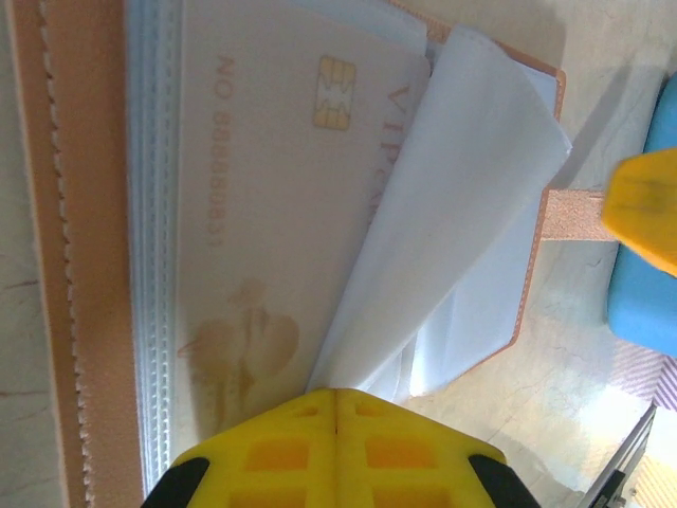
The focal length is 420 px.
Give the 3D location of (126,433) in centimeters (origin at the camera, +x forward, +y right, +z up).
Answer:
(7.0, -3.5, -3.0)

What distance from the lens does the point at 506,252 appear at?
0.13 meters

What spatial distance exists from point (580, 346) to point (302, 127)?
0.877 feet

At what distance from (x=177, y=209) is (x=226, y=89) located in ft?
0.06

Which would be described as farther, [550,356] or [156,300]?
[550,356]

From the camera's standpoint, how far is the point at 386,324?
0.309 feet

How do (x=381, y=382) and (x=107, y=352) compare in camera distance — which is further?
(x=381, y=382)

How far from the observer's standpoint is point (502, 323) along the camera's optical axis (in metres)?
0.15

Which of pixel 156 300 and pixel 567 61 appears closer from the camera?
pixel 156 300

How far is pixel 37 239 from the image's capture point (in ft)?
0.18

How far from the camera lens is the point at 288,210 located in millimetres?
73

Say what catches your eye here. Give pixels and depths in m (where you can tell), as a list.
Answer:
- clear sleeve (465, 212)
- pinkish credit card (275, 191): 0.070 m

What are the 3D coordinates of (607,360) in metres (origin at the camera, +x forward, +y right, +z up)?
(0.330, 0.221, -0.084)

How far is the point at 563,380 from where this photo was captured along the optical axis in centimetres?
25.5

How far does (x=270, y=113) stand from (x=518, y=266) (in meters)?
0.11

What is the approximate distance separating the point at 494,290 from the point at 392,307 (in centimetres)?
6.0

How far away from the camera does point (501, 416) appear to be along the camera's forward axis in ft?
0.65

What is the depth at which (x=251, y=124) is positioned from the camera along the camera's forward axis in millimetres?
64
